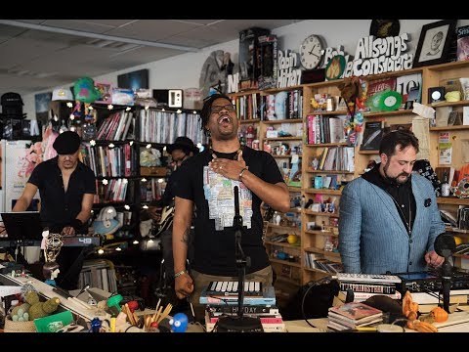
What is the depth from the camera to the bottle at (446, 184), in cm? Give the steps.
Edge pixels: (445, 172), (445, 196)
Physical size across the line of sight ≈ 21.8 cm
Size in pixels = 196 − 172 = 24 px
Focal length ≈ 560 px
Depth = focal length × physical size / size in pixels = 560 × 21.8 / 24 = 508.7 cm
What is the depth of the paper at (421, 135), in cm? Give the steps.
Edge pixels: (420, 116), (421, 159)
Physical size across the line of sight ≈ 39.0 cm
Size in pixels = √((421 − 420)² + (159 − 116)²) = 43 px
Depth = focal length × physical size / size in pixels = 560 × 39.0 / 43 = 507.9 cm
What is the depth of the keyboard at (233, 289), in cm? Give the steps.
Edge pixels: (206, 289), (261, 289)
Physical size across the line of sight ≈ 22.7 cm
Size in pixels = 261 − 206 = 55 px
Depth = focal length × physical size / size in pixels = 560 × 22.7 / 55 = 231.1 cm
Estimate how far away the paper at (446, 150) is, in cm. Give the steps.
Edge pixels: (445, 132), (445, 165)
Physical size across the line of sight ≈ 30.2 cm
Size in pixels = 165 − 132 = 33 px
Depth = focal length × physical size / size in pixels = 560 × 30.2 / 33 = 512.5 cm
